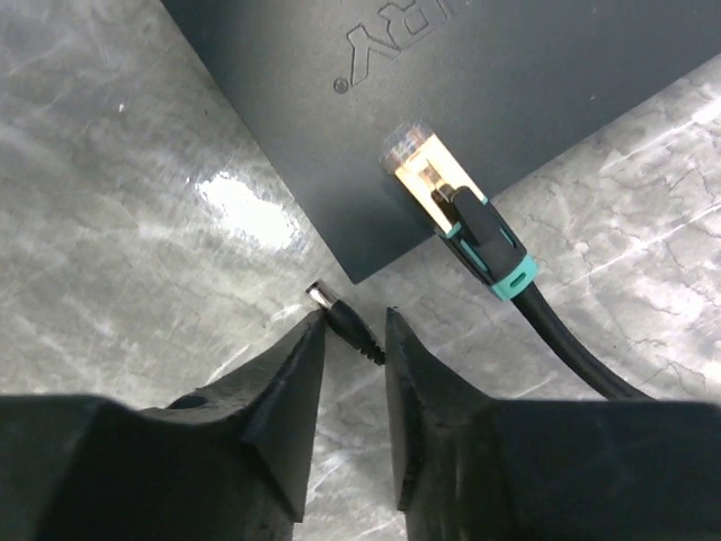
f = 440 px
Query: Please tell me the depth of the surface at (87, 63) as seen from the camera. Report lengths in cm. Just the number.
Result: 13.5
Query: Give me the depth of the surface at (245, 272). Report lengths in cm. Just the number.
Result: 14.9
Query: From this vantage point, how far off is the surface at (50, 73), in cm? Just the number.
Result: 13.6
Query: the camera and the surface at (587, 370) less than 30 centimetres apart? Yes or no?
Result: Yes
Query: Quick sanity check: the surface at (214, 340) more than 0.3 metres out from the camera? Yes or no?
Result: No
